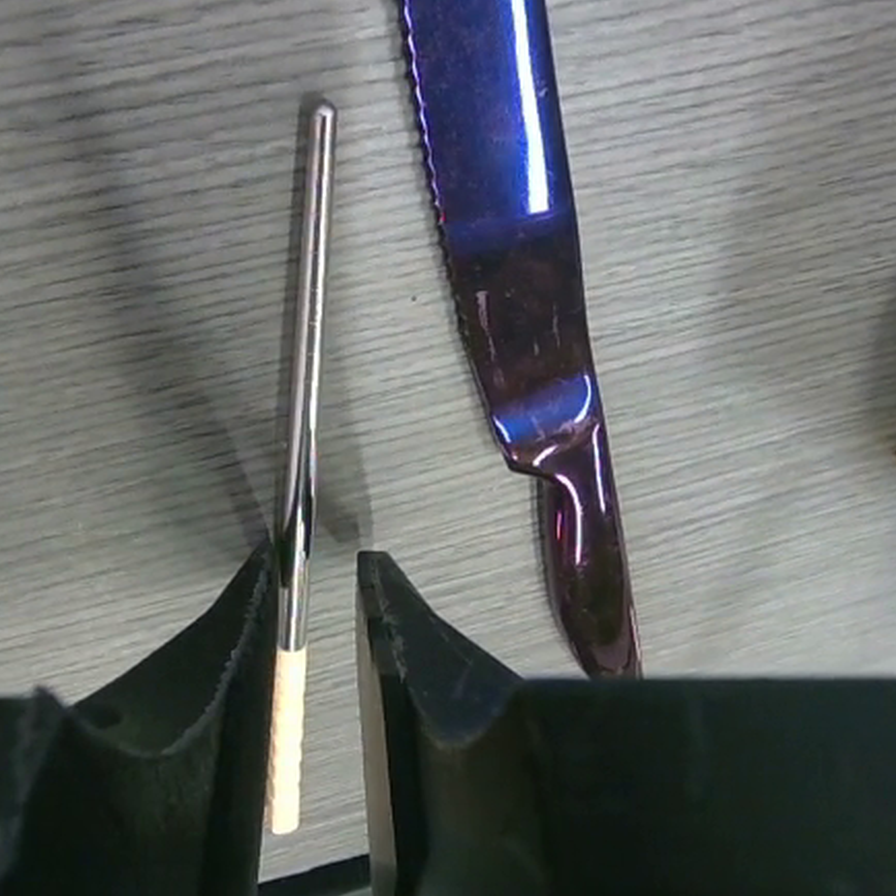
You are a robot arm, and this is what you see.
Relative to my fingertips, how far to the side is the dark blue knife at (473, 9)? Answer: right by 1.9 cm
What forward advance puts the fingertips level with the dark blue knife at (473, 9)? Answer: approx. 1.7 cm
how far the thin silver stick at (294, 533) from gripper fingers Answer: approx. 0.8 cm
